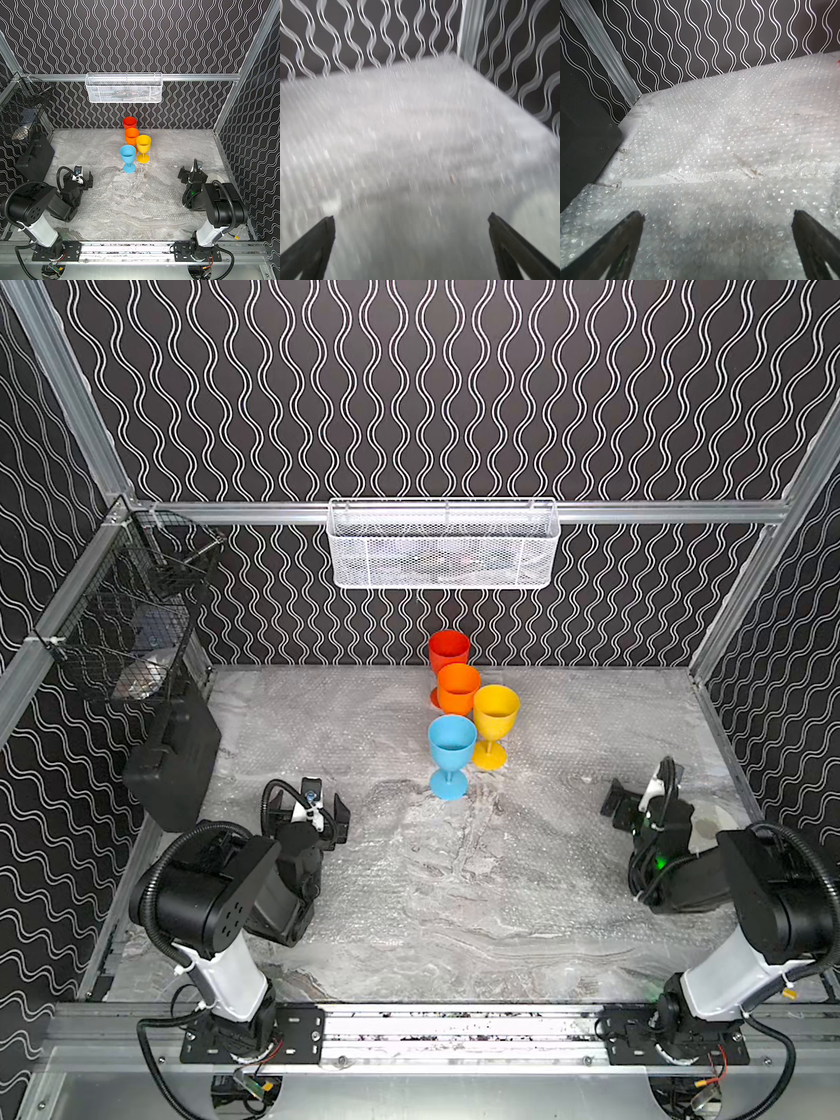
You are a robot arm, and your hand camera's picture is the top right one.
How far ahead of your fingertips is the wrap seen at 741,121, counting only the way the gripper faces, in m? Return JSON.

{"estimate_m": 0.19}

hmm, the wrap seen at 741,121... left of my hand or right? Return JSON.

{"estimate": "right"}

